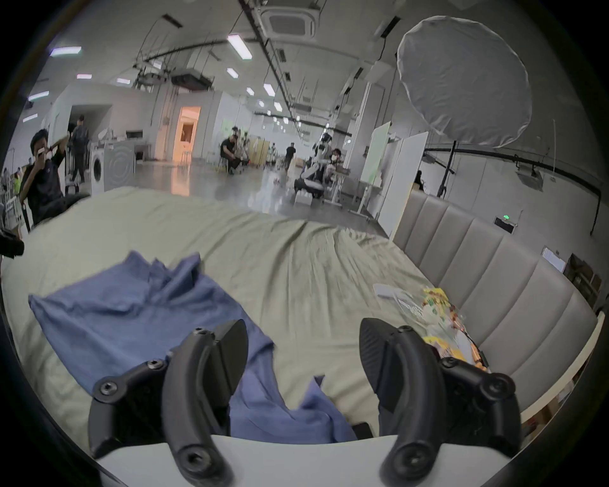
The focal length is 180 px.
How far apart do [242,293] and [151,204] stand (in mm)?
748

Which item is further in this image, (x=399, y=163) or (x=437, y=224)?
(x=399, y=163)

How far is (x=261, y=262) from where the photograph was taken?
53.5 centimetres

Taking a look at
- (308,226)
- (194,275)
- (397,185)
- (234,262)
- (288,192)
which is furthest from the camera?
(288,192)

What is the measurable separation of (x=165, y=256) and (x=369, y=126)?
630.9 centimetres

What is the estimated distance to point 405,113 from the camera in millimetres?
4788

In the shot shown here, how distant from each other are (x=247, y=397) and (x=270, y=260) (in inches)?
15.86

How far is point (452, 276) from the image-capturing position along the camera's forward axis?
53.4 cm

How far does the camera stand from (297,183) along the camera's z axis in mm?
3968

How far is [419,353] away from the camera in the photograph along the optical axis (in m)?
0.04

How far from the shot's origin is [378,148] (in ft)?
10.96

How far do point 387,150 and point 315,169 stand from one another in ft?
5.63

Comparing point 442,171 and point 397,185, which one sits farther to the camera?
point 442,171

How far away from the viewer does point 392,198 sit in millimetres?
2797

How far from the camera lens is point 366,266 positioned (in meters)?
0.66

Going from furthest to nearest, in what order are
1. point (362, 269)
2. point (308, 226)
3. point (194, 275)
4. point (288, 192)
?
point (288, 192) > point (308, 226) > point (362, 269) > point (194, 275)

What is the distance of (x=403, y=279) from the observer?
63.3cm

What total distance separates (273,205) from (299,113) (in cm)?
565.7

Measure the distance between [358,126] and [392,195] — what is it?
11.567ft

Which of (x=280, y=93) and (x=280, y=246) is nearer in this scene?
(x=280, y=246)

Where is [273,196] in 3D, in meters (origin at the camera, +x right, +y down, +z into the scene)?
(-0.618, -0.952, 3.499)

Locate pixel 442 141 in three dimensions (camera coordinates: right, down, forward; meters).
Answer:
(6.262, -4.636, 5.681)

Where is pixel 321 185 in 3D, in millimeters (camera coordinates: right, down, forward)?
(370, -1324, 3903)
